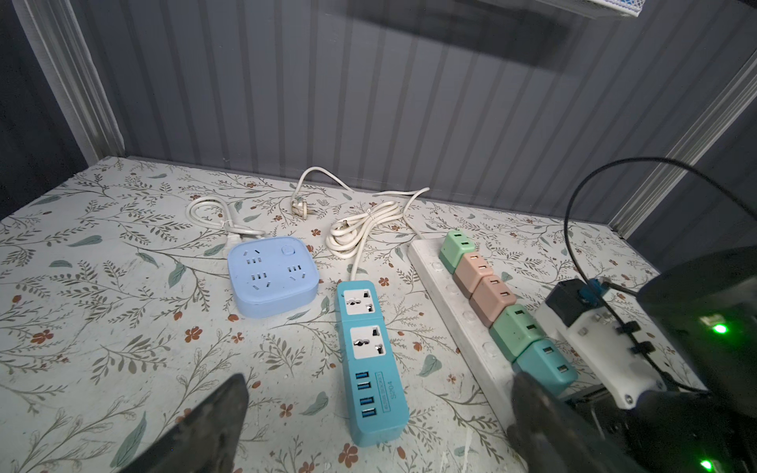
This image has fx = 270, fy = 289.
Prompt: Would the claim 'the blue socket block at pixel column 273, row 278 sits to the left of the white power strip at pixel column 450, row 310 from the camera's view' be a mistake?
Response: No

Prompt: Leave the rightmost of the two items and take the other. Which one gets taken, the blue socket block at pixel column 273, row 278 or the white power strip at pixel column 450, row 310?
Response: The blue socket block

